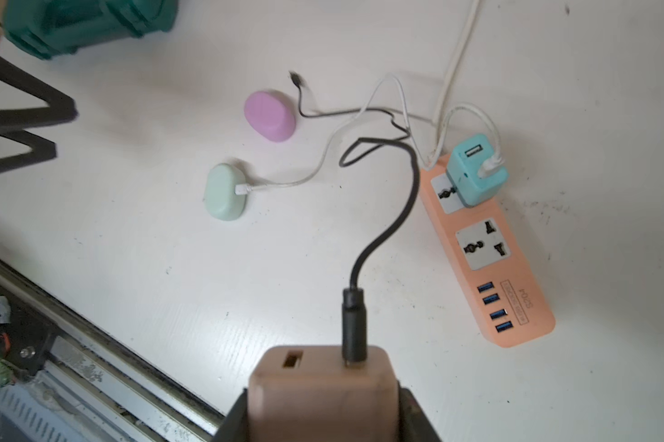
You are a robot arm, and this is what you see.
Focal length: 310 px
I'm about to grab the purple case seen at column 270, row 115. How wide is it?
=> 1.6 inches.
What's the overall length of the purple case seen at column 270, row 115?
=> 2.4 inches.
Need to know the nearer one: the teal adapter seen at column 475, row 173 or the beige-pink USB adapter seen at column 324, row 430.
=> The beige-pink USB adapter.
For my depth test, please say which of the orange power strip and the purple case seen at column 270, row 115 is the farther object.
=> The purple case.
